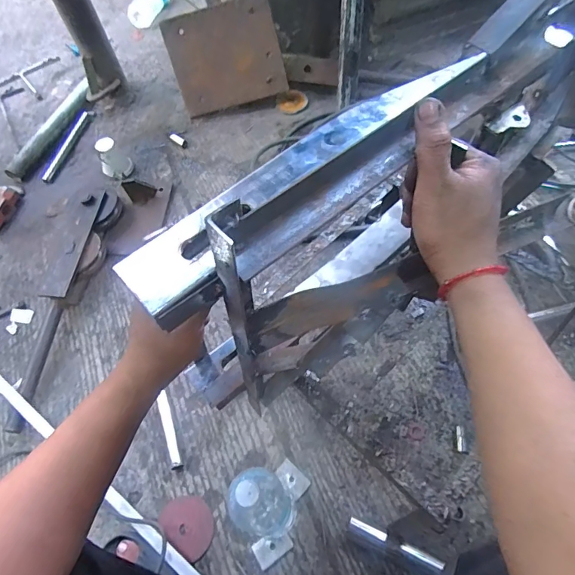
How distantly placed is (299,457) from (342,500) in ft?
0.33

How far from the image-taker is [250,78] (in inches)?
47.22

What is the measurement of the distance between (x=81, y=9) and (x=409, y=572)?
4.756 ft

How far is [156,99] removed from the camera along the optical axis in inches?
50.71

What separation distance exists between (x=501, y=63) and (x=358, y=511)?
2.261ft

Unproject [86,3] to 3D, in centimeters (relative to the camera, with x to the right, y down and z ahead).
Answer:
(-52.8, -74.7, 111.7)

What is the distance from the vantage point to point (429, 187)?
302mm

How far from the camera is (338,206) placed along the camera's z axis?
0.930ft

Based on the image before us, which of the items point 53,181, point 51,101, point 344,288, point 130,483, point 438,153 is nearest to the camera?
point 438,153

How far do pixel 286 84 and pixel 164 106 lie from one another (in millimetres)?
375

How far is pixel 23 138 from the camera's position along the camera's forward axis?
52.18 inches

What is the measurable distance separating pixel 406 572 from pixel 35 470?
0.61m

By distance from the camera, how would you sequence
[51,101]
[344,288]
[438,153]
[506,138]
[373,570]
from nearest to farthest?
[438,153]
[344,288]
[506,138]
[373,570]
[51,101]

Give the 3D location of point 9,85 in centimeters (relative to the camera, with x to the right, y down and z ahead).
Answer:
(-92.8, -67.5, 143.0)

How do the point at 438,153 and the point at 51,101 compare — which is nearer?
the point at 438,153

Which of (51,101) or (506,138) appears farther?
(51,101)

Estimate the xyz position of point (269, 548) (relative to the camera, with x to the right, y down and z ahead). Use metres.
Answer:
(-0.029, 0.431, 0.721)

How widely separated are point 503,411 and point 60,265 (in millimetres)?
952

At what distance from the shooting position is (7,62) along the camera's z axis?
1.50 meters

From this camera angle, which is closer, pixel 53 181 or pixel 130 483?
pixel 130 483

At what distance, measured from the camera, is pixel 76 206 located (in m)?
1.01

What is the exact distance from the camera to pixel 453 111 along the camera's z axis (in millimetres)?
331

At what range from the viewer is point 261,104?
1.24m
